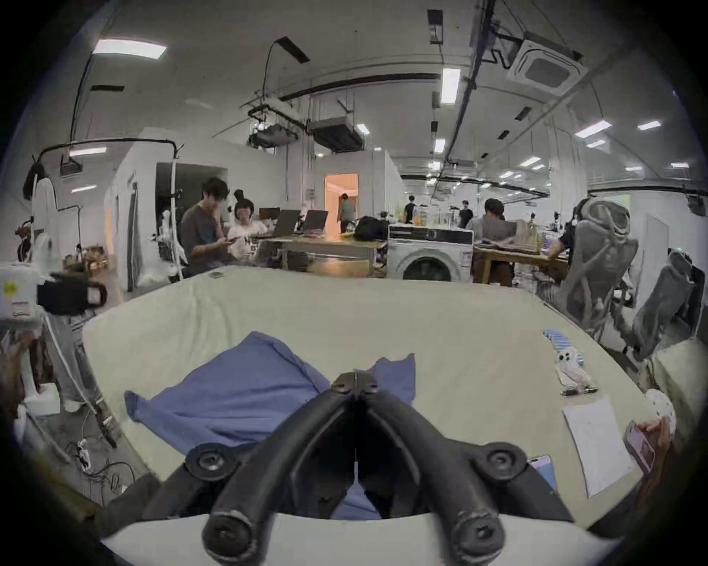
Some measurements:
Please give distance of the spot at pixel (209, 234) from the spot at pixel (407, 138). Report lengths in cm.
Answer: 788.2 cm
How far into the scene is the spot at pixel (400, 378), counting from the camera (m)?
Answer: 0.382 m
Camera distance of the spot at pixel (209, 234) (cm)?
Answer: 144.7 cm
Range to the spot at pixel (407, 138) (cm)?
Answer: 654.3 cm
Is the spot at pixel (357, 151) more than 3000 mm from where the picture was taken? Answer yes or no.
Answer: Yes
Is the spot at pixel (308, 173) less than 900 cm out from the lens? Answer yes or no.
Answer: Yes
